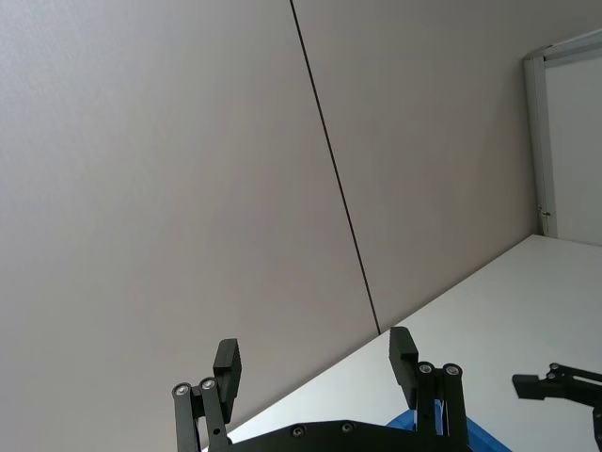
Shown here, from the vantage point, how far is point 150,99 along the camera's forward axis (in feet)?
1.352

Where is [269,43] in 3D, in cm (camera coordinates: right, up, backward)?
(-4.2, 22.4, -46.8)

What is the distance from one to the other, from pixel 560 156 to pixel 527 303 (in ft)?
0.926

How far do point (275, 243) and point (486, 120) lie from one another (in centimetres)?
45.1

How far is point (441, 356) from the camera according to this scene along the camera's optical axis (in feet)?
1.724

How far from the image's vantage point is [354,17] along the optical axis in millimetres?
515

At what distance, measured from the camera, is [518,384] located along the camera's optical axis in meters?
0.281

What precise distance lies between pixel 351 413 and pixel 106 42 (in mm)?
518

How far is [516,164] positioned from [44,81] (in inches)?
29.94

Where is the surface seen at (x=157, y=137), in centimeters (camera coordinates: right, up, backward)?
(-16.5, 9.4, -42.0)

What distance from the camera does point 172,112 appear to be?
42.4 cm

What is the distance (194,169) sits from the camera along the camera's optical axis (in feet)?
1.457

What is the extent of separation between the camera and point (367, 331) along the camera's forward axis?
603mm

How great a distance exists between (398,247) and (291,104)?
0.289 metres

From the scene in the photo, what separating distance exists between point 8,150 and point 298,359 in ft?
1.427

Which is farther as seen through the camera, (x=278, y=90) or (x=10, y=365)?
(x=278, y=90)

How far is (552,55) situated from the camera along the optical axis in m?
0.618

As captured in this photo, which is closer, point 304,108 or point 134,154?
point 134,154

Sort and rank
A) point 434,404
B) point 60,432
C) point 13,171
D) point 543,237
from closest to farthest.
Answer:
point 434,404 → point 13,171 → point 60,432 → point 543,237

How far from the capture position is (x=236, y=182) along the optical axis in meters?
0.471

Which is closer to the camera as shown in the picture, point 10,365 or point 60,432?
point 10,365

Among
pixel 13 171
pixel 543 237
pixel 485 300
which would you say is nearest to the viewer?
pixel 13 171

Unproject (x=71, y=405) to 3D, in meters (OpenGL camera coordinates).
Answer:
(-0.258, -0.206, -0.408)
